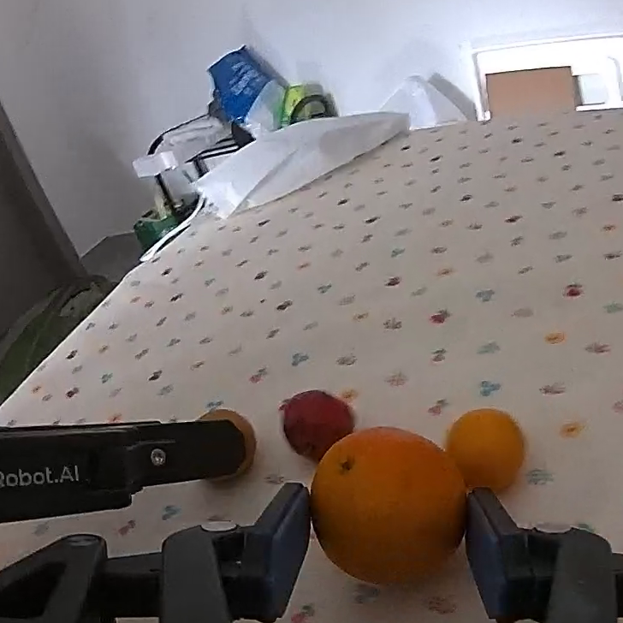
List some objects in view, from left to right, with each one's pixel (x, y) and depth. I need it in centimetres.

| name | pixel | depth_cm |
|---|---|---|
| blue plastic package | [248, 92] | 170.7 |
| white plastic bag | [280, 163] | 43.2 |
| white plastic bag | [425, 106] | 152.6 |
| brown cardboard box | [532, 92] | 154.6 |

